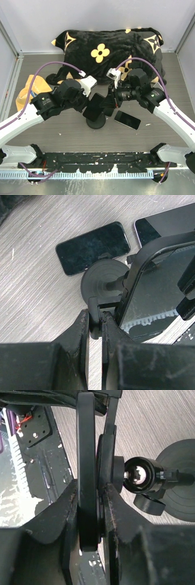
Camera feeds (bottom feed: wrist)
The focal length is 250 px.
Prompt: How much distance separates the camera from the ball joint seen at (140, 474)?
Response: 21.1 cm

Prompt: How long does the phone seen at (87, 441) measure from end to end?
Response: 6.6 cm

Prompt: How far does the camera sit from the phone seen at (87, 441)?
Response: 10.2 cm

